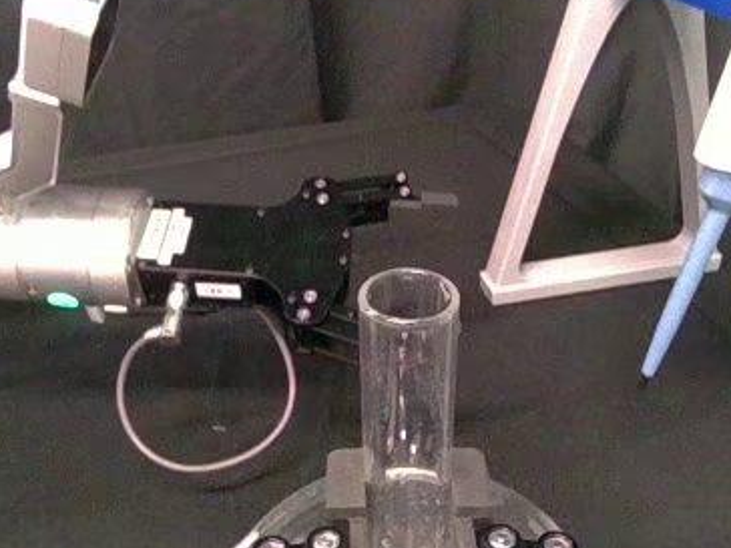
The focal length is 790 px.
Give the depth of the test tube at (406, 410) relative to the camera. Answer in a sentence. Its depth is about 0.135 metres.
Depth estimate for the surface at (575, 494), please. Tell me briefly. Somewhere near 0.394 metres.
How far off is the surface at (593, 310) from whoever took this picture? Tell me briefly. 0.515 metres or so.
